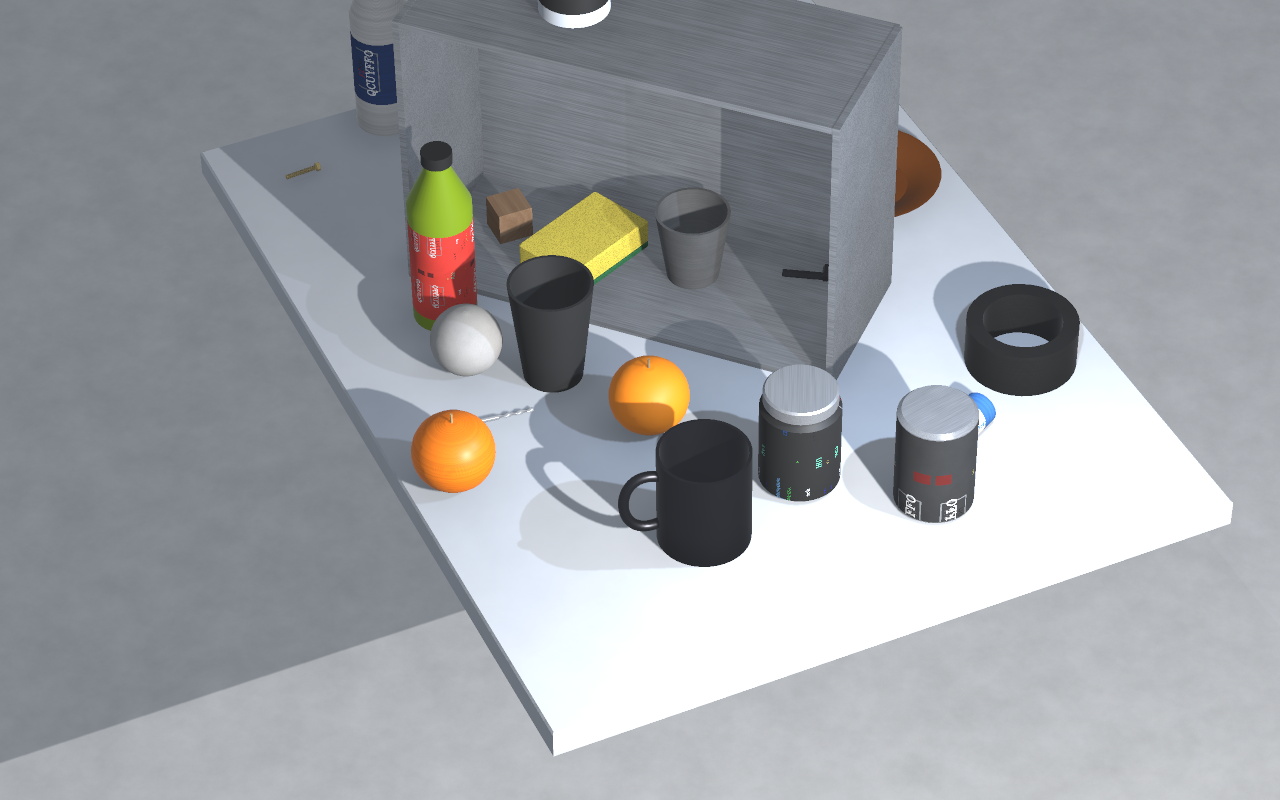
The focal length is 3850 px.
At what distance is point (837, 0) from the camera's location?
5.599 m

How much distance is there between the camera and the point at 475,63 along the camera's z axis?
12.402ft

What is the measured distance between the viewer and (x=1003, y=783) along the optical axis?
4.462 meters

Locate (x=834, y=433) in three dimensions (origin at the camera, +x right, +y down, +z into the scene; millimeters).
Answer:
(176, 30, 3488)

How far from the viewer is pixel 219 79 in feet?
17.963

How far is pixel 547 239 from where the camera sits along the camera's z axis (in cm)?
375.4

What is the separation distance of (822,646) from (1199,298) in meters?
1.825

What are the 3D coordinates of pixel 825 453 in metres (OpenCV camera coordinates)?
(0.168, 0.048, 3.493)

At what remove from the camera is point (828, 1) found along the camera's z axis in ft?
18.365

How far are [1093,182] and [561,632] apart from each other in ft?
6.745

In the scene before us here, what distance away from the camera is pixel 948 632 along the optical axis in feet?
15.236

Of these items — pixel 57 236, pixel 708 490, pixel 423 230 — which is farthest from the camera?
pixel 57 236

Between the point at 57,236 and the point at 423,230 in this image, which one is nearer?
the point at 423,230

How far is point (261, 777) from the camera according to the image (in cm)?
448.2

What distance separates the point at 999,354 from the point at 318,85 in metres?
2.055

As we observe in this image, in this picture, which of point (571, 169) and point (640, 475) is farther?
point (571, 169)

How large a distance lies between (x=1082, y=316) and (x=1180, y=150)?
15.20 inches
